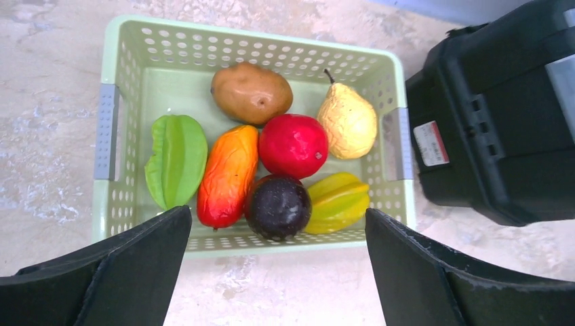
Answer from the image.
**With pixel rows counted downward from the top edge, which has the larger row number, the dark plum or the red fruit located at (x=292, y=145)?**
The dark plum

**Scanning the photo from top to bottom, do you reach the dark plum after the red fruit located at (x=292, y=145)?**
Yes

